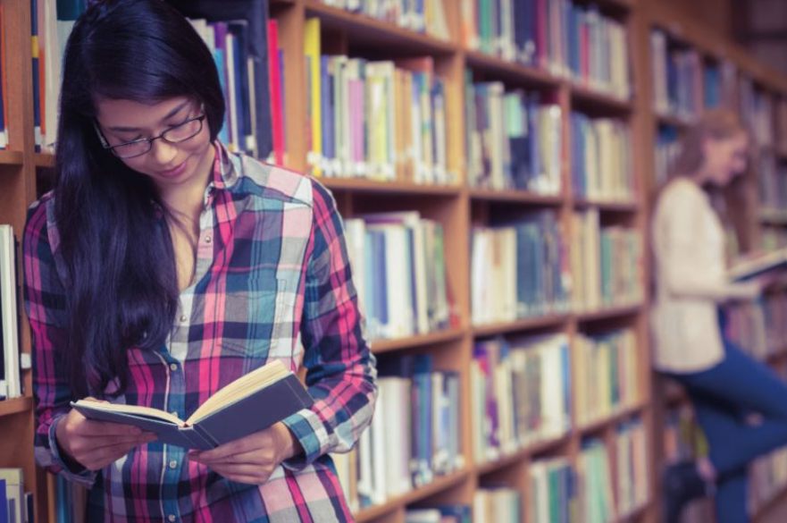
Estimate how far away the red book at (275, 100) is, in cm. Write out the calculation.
Edges: (272, 18), (280, 165)
Actual size: about 26.1 cm
Size in pixels = sqrt((280 - 272)^2 + (165 - 18)^2) = 147 px
Focal length: about 1740 px
Distance from the camera = focal length * actual size / size in pixels = 1740 * 26.1 / 147 = 308.9 cm
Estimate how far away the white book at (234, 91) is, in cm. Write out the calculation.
Edges: (231, 33), (236, 150)
Actual size: about 20.3 cm
Size in pixels = sqrt((236 - 231)^2 + (150 - 33)^2) = 117 px
Distance from the camera = focal length * actual size / size in pixels = 1740 * 20.3 / 117 = 301.9 cm
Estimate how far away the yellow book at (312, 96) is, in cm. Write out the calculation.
Edges: (311, 17), (313, 175)
Actual size: about 28.8 cm
Size in pixels = sqrt((313 - 311)^2 + (175 - 17)^2) = 158 px
Distance from the camera = focal length * actual size / size in pixels = 1740 * 28.8 / 158 = 317.2 cm
